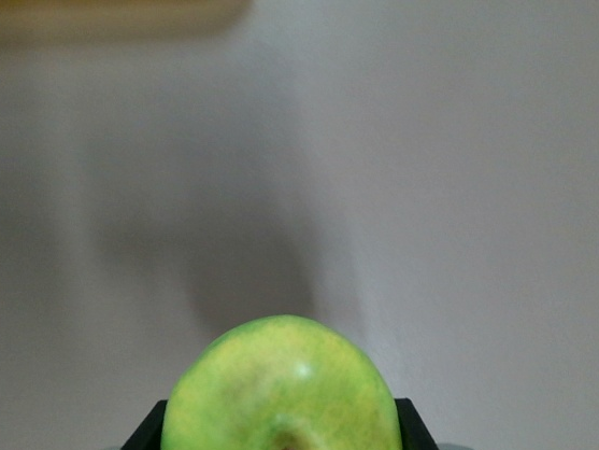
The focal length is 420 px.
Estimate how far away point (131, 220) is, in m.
0.25
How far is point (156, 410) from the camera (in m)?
0.14
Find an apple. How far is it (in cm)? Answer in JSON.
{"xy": [281, 425], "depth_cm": 10.9}
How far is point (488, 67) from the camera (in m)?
0.27
